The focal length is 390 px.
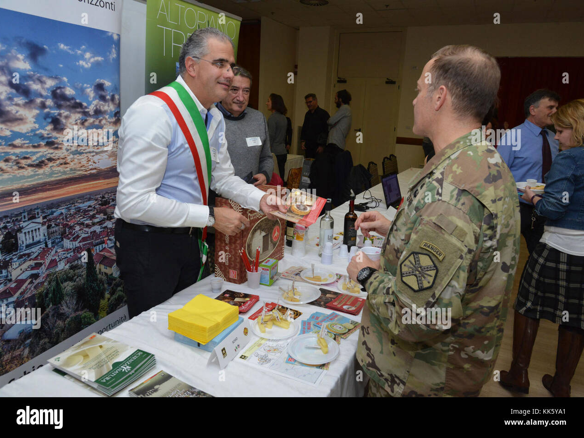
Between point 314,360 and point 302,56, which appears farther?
point 302,56

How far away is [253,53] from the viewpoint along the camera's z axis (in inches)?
341

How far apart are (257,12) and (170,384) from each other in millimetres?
8216

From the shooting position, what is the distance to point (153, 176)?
1.56 metres

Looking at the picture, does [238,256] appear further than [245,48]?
No

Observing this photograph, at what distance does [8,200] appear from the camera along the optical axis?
186cm

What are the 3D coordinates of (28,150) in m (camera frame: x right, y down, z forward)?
(-1.29, -0.33, 1.91)

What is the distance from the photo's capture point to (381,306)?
1092mm

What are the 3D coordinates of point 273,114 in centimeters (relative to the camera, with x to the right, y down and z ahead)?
(-32, -177, 668)

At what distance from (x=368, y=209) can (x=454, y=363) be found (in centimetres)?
234

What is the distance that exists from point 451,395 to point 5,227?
2.03 meters

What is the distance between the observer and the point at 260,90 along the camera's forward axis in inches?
344

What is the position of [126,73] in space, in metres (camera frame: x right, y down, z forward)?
(-1.04, -0.91, 2.46)

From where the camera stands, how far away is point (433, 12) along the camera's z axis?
7349mm

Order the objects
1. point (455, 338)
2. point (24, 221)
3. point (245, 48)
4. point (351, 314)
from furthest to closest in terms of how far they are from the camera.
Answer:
point (245, 48) → point (24, 221) → point (351, 314) → point (455, 338)

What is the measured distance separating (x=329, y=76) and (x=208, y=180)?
333 inches

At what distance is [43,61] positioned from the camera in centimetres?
192

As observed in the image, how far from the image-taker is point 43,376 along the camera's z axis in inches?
44.2

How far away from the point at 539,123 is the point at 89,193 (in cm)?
336

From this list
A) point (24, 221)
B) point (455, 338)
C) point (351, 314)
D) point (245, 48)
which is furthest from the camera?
point (245, 48)

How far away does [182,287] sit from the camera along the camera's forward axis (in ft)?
6.28

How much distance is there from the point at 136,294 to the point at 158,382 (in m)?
0.73

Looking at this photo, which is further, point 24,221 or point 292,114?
point 292,114
